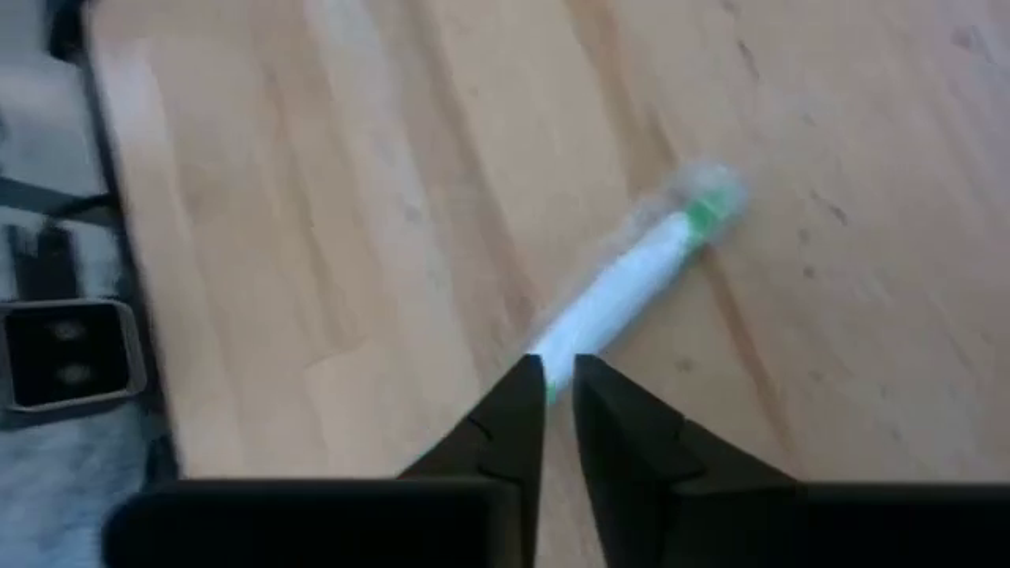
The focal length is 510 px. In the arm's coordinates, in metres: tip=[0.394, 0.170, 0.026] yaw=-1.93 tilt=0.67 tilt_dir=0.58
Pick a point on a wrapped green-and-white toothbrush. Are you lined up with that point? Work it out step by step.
Wrapped green-and-white toothbrush: pixel (633, 287)
Spot straight below the gripper: (595, 362)
Offset right in the image ≈ 0.011 m
Offset up in the image ≈ 0.018 m
Image right, in the arm's axes = (cos(yaw), sin(yaw)) = (cos(-1.93), sin(-1.93)) = (-0.352, -0.936)
Image up, in the arm's axes = (-sin(yaw), cos(yaw)) = (0.936, -0.352)
Move = offset right × image right + offset up × image up = 0.011 × (-0.352, -0.936) + 0.018 × (0.936, -0.352) = (0.013, -0.017) m
New position = tip + move = (0.394, 0.170) + (0.013, -0.017) = (0.407, 0.153) m
Length of the move = √(0.013² + (-0.017)²) = 0.021 m
Lined up (within 0.02 m)? 0.021 ≥ 0.02, so no
